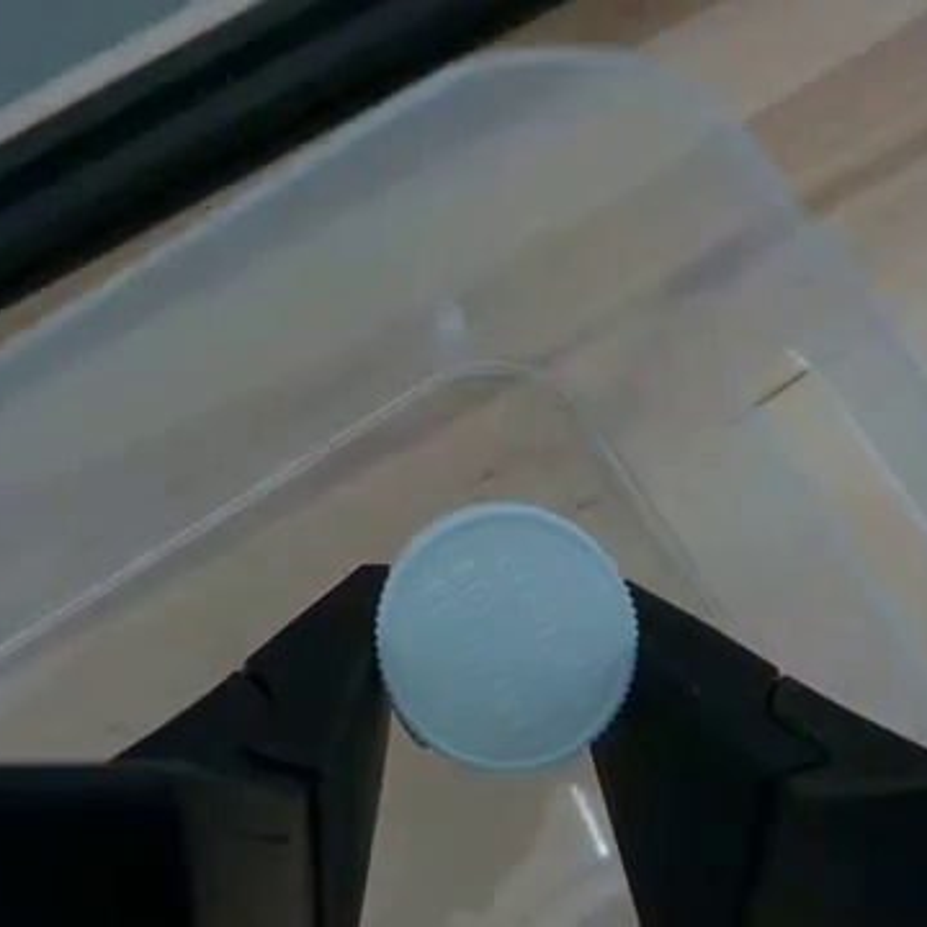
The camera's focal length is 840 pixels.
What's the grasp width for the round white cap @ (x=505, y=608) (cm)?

2.7

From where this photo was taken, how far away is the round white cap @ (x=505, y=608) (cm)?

8.6

